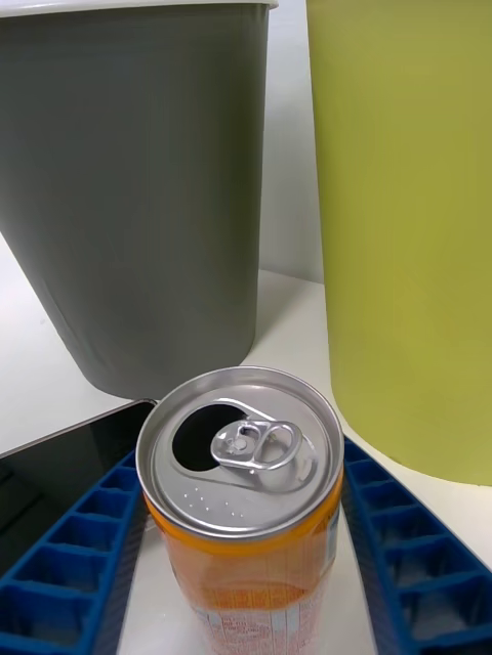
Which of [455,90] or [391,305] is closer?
[455,90]

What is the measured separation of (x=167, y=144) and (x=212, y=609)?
0.602ft

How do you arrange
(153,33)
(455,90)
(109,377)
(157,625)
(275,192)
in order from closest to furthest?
(455,90), (153,33), (157,625), (109,377), (275,192)

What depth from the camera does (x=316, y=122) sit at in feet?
0.60

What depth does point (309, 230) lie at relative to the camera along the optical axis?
39.0 centimetres

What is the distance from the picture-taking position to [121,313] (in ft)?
0.80

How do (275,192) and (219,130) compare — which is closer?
(219,130)

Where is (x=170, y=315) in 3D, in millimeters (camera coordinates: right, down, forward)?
(-46, -8, 251)

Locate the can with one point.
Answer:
[241, 481]

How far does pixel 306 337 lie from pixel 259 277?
0.11 metres

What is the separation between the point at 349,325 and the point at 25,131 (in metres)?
0.18

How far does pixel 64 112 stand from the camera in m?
0.17

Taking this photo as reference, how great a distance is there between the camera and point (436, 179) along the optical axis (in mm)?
133

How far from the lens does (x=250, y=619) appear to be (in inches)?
4.39

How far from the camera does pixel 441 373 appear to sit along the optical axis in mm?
182

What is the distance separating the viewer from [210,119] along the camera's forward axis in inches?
7.67

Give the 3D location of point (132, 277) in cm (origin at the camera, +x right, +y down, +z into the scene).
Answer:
(-6.3, -2.9, 22.7)

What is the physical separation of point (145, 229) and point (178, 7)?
0.312 ft
